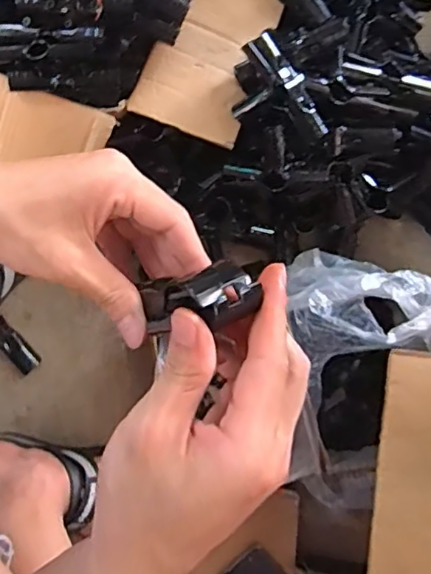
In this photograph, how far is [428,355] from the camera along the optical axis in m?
0.67

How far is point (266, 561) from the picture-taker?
79.3 cm

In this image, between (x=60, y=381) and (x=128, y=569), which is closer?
(x=128, y=569)

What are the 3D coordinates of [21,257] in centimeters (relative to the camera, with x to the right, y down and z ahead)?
(-10.1, -1.5, 27.5)

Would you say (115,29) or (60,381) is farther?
(60,381)

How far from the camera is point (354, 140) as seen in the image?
655 millimetres

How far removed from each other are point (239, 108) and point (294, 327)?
0.26m

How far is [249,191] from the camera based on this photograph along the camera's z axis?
0.68 m

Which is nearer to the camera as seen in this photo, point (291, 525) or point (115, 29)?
point (115, 29)

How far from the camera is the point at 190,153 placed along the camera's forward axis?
685 millimetres

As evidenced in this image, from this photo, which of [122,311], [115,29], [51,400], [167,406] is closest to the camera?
[167,406]

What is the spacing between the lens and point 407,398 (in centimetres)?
65.8

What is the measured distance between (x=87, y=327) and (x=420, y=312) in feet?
1.32

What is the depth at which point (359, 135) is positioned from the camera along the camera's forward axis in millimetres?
651

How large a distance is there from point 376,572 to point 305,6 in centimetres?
61.7

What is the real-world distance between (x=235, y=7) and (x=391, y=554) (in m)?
0.62

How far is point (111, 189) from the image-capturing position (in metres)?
0.28

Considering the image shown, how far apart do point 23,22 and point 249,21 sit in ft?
0.93

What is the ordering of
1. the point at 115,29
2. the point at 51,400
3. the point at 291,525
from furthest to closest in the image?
the point at 291,525 → the point at 51,400 → the point at 115,29

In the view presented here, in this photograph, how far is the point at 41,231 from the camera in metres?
0.27

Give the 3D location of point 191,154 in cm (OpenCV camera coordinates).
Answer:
(-3.2, -17.1, 68.7)

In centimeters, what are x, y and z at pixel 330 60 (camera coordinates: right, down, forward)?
(13.7, -27.7, 66.4)

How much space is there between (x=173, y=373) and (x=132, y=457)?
0.137 feet
